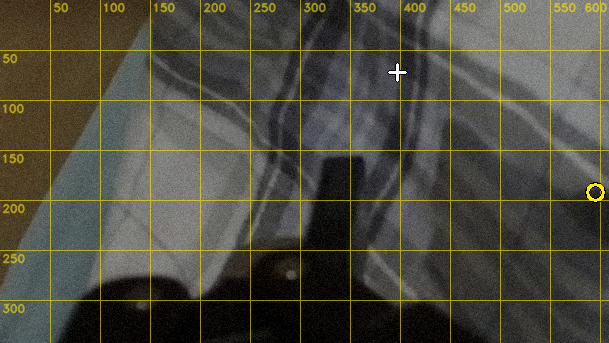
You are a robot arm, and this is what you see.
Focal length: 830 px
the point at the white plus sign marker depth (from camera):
20.8 cm
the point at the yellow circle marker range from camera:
14.7 cm
